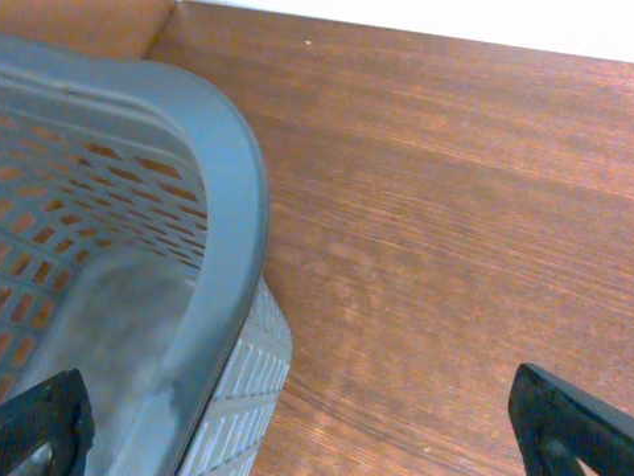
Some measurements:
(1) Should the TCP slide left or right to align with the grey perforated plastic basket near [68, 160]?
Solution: left
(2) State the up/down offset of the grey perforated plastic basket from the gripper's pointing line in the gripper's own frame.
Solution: up by 5 mm
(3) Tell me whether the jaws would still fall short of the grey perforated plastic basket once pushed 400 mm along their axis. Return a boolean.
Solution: false
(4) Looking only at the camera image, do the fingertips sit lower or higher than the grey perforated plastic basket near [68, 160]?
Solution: lower
